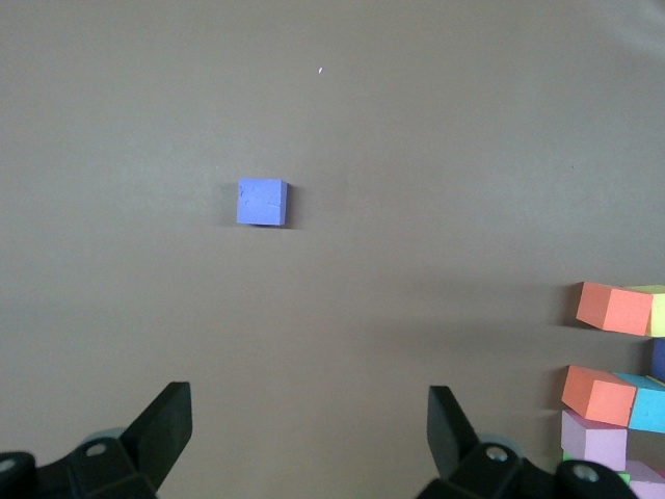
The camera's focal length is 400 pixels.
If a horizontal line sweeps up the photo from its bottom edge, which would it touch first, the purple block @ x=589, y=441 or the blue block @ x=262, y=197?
the purple block
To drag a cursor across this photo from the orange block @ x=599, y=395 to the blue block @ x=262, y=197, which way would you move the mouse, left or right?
left
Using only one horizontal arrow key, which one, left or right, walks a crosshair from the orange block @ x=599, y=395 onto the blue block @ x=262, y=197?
left
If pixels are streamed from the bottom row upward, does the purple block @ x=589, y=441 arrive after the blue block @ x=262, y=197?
no
